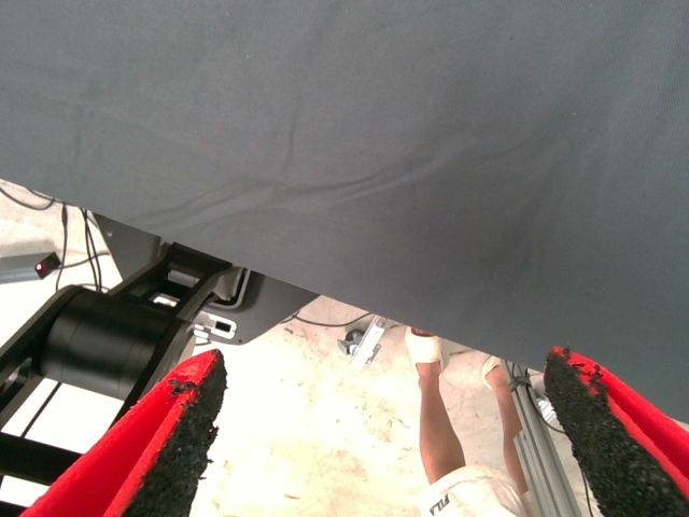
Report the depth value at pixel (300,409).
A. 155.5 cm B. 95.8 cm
A

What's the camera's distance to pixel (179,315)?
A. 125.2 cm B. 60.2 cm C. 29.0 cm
B

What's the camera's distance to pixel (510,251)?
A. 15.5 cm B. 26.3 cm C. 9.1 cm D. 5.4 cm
B

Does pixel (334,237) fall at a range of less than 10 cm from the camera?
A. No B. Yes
A

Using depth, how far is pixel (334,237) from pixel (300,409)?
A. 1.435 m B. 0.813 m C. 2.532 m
A

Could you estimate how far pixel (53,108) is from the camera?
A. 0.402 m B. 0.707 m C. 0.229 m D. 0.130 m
C

